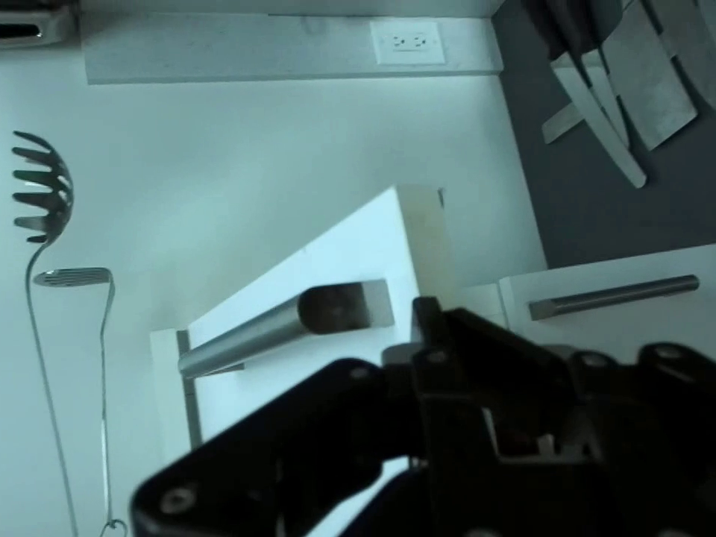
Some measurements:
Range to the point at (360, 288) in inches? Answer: Roughly 7.9 in
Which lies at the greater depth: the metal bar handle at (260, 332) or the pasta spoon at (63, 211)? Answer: The pasta spoon
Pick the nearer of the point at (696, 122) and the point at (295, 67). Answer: The point at (696, 122)
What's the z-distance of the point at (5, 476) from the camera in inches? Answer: Roughly 24.7 in
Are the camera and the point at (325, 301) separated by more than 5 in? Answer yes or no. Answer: Yes
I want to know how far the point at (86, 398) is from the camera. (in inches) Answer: Roughly 26.3 in
